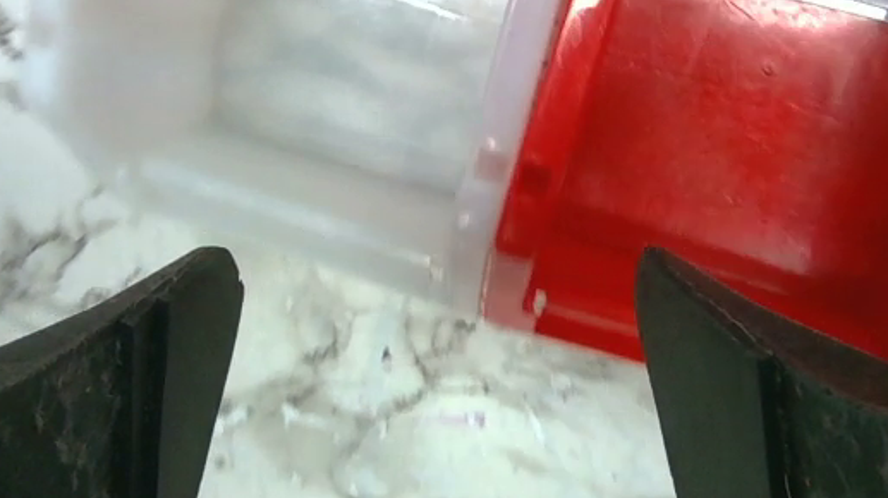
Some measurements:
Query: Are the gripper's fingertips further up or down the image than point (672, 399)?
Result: Up
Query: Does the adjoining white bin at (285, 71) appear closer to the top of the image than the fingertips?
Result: Yep
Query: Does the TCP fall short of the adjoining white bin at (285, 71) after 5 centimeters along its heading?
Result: Yep
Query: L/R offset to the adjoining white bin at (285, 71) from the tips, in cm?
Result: Left by 5.3 centimeters
